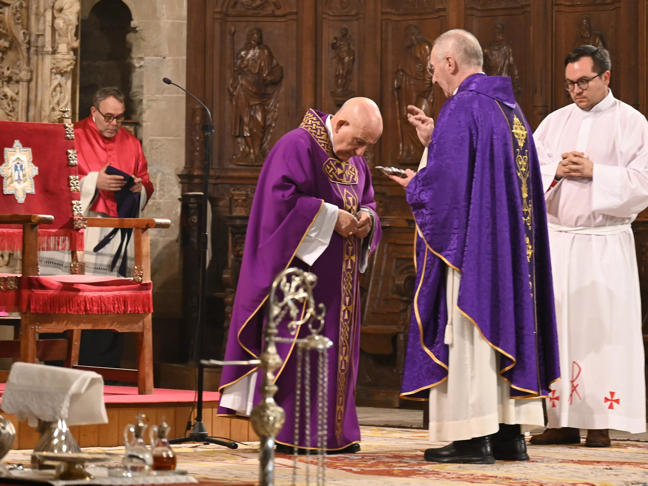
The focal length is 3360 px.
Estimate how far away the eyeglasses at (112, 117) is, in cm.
1735.2
